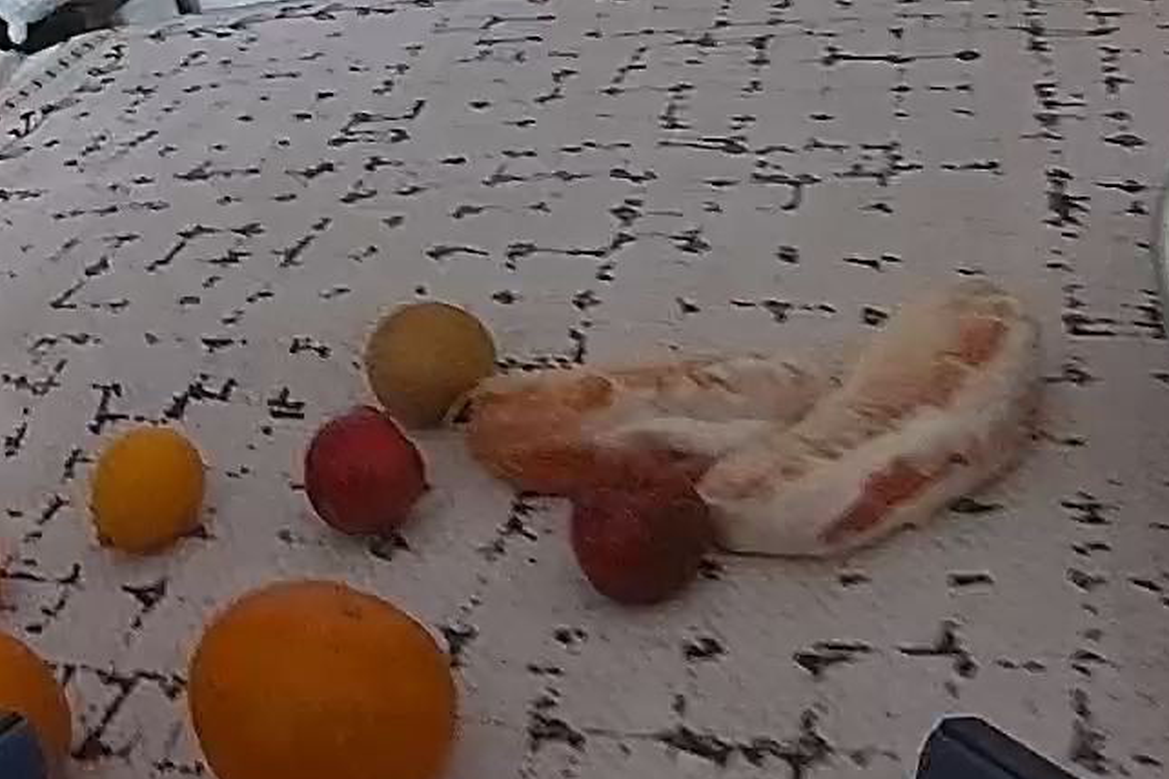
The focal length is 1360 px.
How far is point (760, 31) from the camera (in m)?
0.444
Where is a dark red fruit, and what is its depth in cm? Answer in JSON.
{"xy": [359, 466], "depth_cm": 26.2}
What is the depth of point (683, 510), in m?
0.235
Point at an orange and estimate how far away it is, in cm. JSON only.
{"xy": [319, 696], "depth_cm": 19.5}
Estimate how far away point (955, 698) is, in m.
0.205
